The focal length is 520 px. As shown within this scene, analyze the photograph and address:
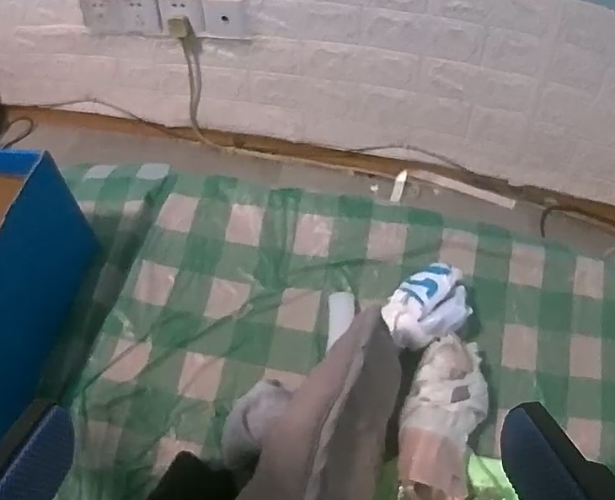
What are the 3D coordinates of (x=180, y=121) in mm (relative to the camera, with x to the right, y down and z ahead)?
(-259, -264, 1025)

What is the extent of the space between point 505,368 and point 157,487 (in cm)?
26.2

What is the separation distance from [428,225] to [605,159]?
1.950ft

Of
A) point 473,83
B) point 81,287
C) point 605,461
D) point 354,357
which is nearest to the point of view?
point 354,357

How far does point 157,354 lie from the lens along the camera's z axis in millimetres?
362

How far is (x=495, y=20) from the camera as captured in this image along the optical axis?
680 millimetres

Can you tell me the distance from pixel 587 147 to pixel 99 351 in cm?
81.8

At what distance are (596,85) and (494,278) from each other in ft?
1.688

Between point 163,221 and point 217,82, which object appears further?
point 217,82

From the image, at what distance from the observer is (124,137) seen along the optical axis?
3.483ft

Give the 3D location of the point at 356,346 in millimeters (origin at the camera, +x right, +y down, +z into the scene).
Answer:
(27, 53, 281)

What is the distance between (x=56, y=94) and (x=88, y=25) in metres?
0.239

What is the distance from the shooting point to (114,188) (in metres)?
0.455

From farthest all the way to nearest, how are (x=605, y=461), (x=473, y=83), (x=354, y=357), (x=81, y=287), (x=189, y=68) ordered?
(x=189, y=68), (x=473, y=83), (x=81, y=287), (x=605, y=461), (x=354, y=357)

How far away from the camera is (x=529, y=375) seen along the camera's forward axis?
0.366 m

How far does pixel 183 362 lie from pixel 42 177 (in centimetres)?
16.9

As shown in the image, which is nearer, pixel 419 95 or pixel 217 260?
pixel 217 260

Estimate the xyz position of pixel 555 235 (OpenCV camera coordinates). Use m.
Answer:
(0.461, -0.028, 0.889)

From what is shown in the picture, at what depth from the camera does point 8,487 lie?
74mm

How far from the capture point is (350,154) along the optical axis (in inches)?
38.40

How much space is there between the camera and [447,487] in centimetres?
28.1

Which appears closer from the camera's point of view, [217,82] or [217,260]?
[217,260]

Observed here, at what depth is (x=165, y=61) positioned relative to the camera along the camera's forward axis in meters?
0.905
